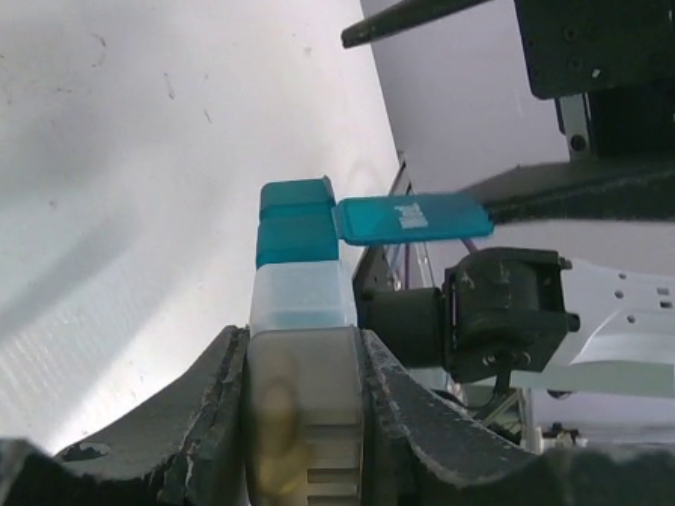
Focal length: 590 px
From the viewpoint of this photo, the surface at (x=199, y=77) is 11 in away.
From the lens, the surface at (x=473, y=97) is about 26 in away.
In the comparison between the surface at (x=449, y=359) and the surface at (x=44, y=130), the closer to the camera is the surface at (x=44, y=130).
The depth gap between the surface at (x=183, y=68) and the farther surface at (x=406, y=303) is 7 in.
